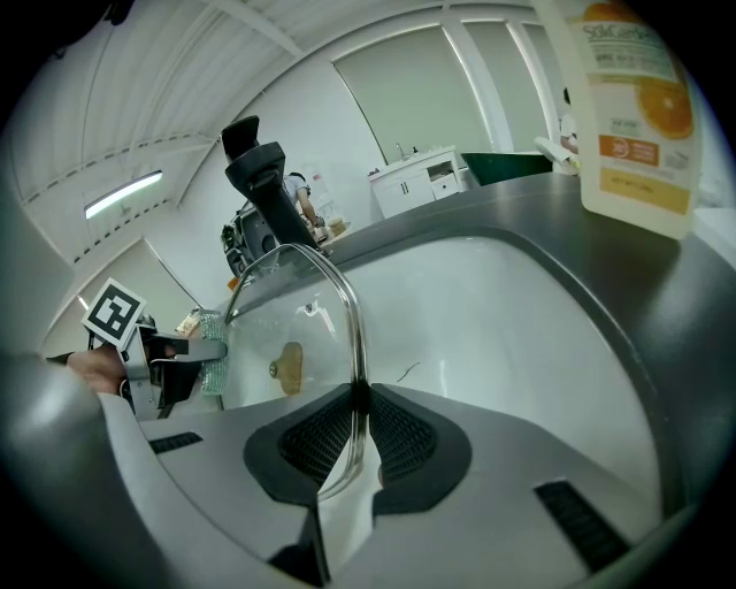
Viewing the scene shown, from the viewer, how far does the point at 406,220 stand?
0.646 feet

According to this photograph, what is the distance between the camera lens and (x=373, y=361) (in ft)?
0.711

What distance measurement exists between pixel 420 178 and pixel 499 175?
2.773ft

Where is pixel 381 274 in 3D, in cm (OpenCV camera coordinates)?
(1.7, -2.4, 18.1)

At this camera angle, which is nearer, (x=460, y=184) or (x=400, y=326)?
(x=400, y=326)

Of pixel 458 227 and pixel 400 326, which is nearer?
pixel 458 227

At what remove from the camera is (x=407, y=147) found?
178.7cm

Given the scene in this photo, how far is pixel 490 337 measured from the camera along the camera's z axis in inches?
5.63

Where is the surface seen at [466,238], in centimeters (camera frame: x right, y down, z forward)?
(8.8, -5.1, 13.5)

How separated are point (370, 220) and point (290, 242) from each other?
2399 mm

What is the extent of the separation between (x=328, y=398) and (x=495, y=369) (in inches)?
6.16

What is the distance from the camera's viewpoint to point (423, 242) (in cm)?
15.9

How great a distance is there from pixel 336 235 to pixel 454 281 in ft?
6.100

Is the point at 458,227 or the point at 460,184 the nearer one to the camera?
the point at 458,227

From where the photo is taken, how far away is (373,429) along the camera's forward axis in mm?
96

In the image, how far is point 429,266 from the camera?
16.2 centimetres

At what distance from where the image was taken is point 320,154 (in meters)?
1.865
